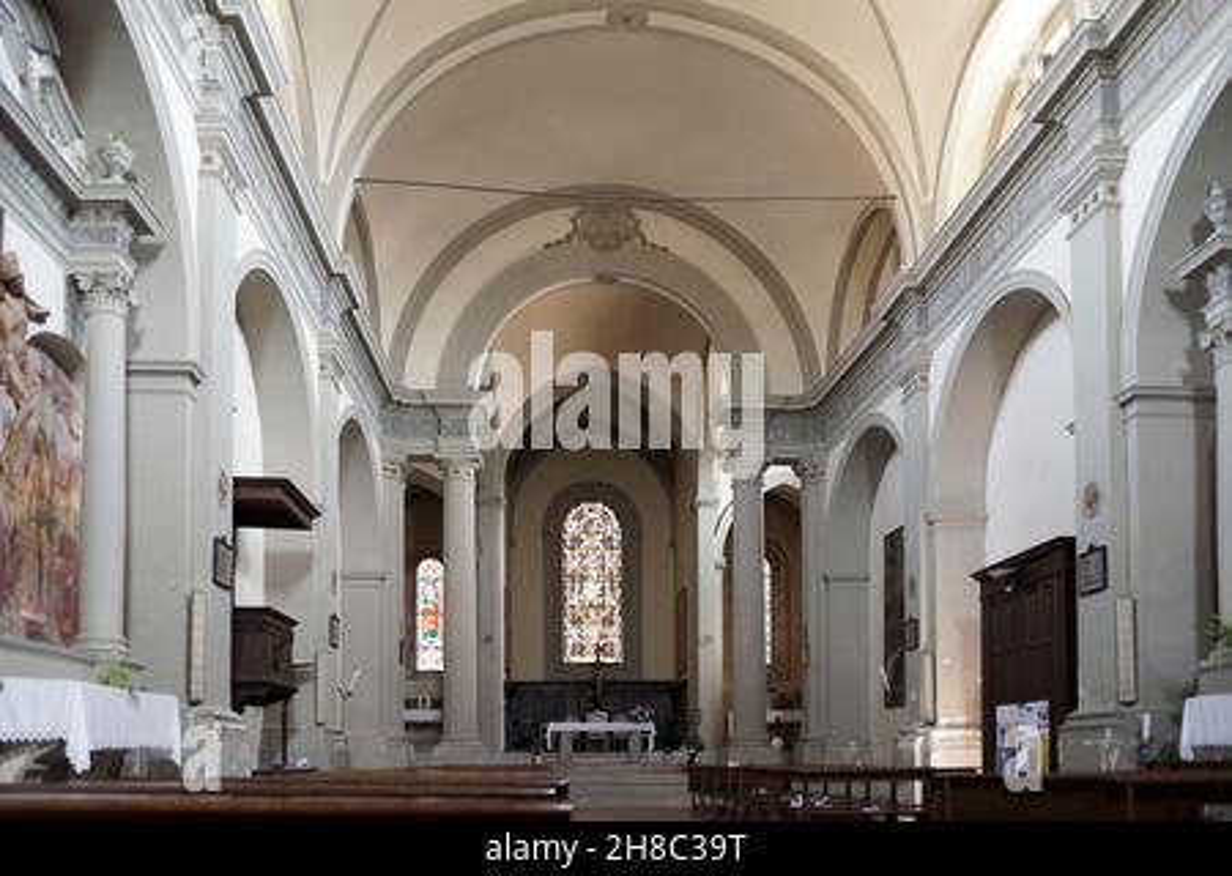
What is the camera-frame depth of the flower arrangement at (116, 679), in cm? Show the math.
Edges: (96, 670), (136, 682)
Physical span parallel to the image plane ≈ 22.9 cm
Span in pixels = √((136 − 96)² + (682 − 670)²) = 42 px
Focal length ≈ 1770 px
Depth = focal length × physical span / span in pixels = 1770 × 22.9 / 42 = 965.1 cm
